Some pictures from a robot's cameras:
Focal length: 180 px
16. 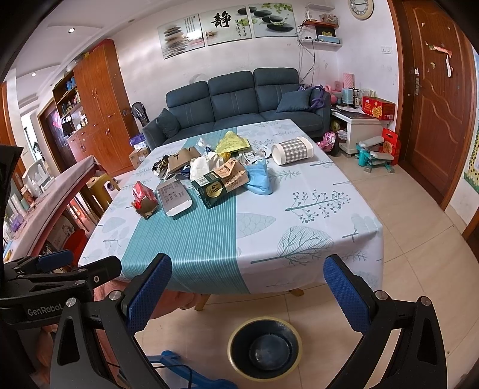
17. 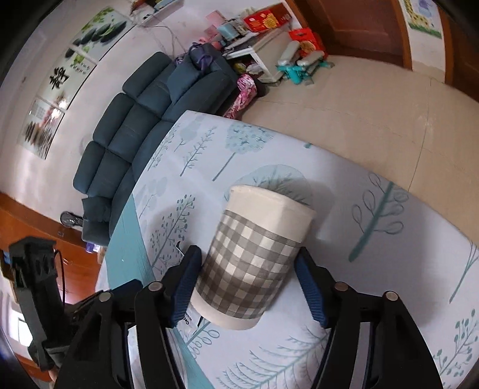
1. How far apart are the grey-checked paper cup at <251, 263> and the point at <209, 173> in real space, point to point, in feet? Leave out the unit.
0.5
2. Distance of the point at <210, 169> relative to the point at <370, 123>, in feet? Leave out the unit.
3.5
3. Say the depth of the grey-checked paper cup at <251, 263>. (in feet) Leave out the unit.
0.3
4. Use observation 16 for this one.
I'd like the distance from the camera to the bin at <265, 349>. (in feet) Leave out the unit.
2.0
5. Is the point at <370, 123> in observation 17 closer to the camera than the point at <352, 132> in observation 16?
Yes.
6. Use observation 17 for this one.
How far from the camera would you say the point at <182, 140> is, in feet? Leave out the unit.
1.0
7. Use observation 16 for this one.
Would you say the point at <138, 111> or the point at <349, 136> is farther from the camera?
point at <138, 111>
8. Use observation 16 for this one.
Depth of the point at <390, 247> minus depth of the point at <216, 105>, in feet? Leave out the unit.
-3.6
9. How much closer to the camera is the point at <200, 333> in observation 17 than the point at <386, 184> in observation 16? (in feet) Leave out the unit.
3.8
